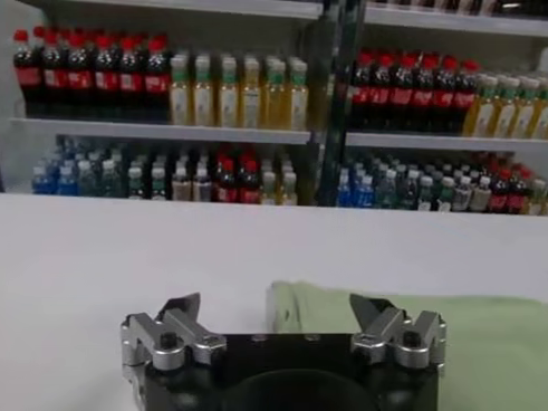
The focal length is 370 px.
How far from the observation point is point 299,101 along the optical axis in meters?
1.154

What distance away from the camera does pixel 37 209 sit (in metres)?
0.417

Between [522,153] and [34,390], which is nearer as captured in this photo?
[34,390]

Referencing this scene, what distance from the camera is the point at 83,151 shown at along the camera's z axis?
1259 mm

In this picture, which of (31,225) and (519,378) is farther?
(31,225)

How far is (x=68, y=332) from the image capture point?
26.1cm

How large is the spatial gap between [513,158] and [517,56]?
41.1cm

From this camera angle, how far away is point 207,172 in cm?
122.3

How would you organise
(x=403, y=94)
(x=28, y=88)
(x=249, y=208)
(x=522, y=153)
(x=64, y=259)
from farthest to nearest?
1. (x=522, y=153)
2. (x=403, y=94)
3. (x=28, y=88)
4. (x=249, y=208)
5. (x=64, y=259)

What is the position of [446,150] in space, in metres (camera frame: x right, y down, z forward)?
(0.697, -0.223, 1.523)

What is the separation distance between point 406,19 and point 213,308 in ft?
3.645

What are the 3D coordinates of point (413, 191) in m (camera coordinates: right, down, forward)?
(0.482, -0.048, 1.302)

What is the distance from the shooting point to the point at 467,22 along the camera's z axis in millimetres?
1137

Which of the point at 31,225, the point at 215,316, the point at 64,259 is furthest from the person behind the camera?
the point at 31,225

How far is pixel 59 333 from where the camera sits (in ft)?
0.850

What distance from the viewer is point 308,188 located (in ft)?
3.983

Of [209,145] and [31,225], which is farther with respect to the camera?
[209,145]

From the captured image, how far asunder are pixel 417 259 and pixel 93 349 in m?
0.321

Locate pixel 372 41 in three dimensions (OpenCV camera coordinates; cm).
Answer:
(36.7, -61.2, 140.5)

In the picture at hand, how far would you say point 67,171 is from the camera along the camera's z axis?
3.725 feet

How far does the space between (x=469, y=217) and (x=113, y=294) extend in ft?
1.489

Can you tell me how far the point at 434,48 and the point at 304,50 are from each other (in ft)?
1.917

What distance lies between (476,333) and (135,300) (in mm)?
280
